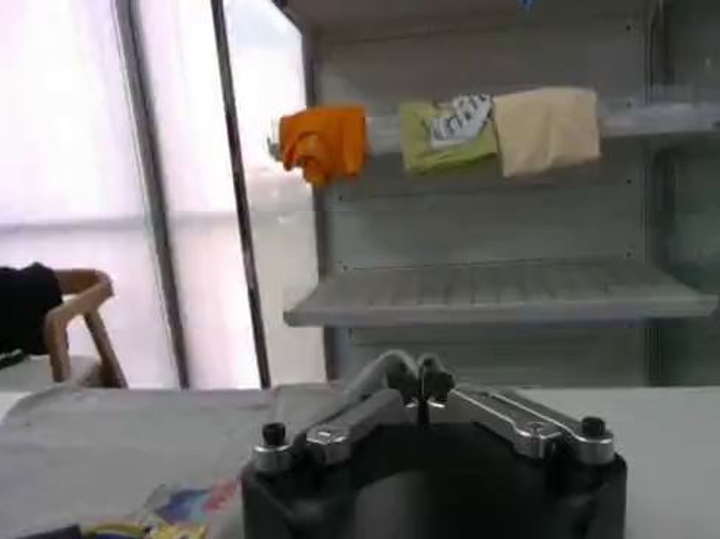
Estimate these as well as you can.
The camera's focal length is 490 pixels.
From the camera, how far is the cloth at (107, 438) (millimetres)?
470
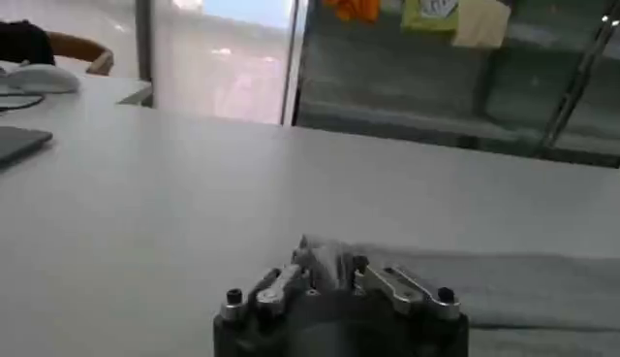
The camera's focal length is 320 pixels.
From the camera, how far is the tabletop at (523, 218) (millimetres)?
407
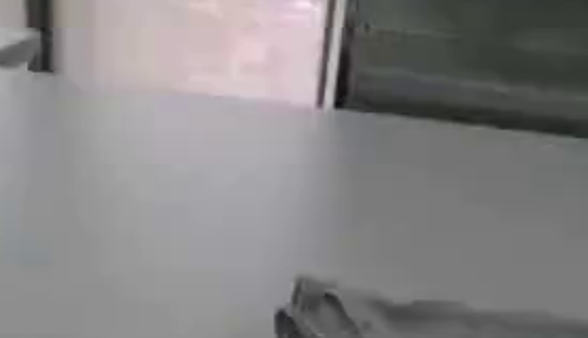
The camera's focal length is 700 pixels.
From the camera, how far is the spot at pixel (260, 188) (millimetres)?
424
